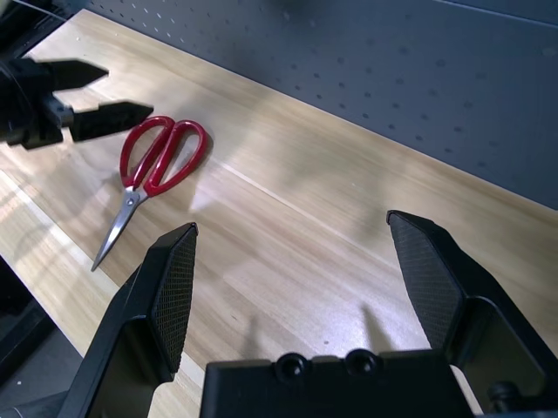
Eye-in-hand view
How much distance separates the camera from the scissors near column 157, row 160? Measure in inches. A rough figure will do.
About 13 in
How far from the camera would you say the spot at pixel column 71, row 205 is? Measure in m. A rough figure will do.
About 0.33 m
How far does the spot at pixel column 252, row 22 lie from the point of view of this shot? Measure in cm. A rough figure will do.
About 29 cm
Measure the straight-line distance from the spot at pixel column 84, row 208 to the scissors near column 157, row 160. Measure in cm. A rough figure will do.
About 8 cm
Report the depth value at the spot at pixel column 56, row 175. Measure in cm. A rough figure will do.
About 35 cm
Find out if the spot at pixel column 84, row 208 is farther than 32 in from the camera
No
